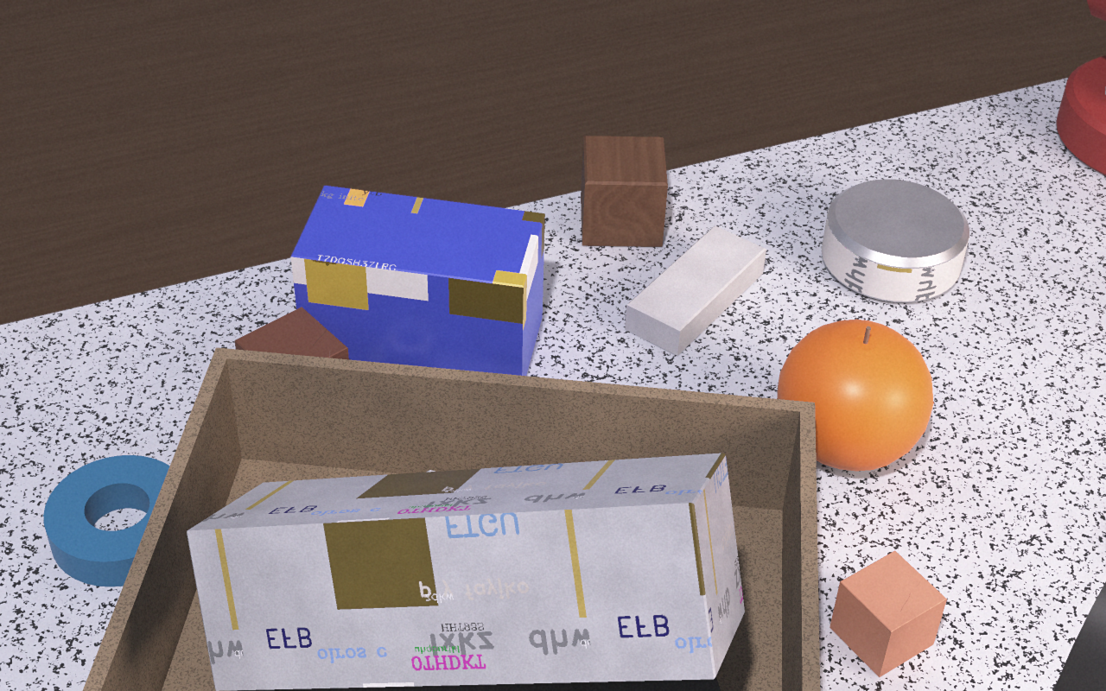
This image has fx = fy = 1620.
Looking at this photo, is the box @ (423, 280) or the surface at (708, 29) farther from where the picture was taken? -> The surface at (708, 29)
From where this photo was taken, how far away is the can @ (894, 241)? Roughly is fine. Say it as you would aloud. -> Nine hundred fifty-seven millimetres
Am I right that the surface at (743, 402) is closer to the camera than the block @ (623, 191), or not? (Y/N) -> Y
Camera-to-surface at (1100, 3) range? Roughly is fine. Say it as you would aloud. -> One thousand twenty-eight millimetres
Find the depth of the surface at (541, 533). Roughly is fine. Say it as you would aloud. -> Six hundred twelve millimetres
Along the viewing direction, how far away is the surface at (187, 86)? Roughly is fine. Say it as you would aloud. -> Two thousand five hundred four millimetres
